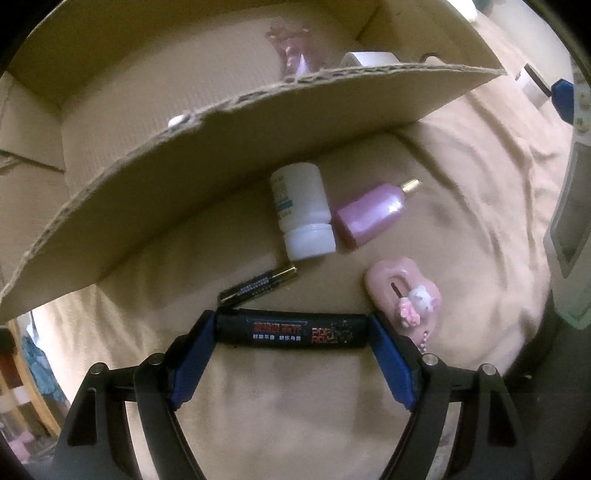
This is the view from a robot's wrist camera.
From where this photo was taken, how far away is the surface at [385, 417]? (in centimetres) 10.8
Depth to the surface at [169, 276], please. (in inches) 4.5
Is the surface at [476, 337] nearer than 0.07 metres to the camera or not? No
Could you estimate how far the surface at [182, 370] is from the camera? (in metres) 0.067
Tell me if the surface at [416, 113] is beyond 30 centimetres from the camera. No
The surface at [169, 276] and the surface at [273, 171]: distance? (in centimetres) 8.2
